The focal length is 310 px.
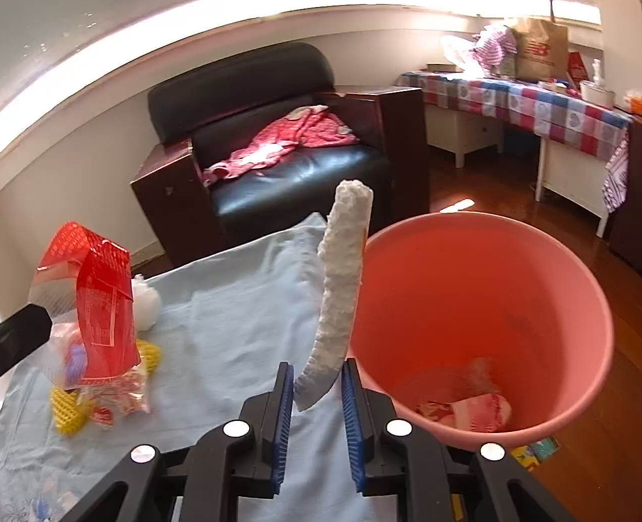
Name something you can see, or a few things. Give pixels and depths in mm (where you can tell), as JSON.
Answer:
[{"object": "clear snack bag", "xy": [119, 402]}, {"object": "pink-and-white wrapper", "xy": [476, 409], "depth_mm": 272}, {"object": "white foam strip", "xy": [343, 281], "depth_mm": 111}, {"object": "pink basin", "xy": [561, 281], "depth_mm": 220}, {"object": "light blue tablecloth", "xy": [225, 331], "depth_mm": 283}]

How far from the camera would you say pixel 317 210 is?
0.900m

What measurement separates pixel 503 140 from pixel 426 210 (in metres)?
1.115

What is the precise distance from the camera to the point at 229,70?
109.5cm

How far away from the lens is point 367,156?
0.938 metres

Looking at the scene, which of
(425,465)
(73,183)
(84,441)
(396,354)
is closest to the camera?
(425,465)

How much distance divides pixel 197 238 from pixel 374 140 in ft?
2.075

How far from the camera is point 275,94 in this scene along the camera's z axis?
1.187m

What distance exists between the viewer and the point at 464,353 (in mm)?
358

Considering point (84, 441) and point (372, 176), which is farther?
point (372, 176)

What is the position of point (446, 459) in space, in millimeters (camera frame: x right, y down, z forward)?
(33, 51, 63)

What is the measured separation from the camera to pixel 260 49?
3.815 feet

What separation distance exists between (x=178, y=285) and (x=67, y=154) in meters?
1.326

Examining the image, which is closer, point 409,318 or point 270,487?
point 270,487

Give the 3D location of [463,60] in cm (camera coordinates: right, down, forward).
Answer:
(76.7, -110.8, 128.8)

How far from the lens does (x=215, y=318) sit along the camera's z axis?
0.302 metres

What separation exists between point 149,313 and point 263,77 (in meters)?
1.198

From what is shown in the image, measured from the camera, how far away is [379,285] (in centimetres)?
28.2
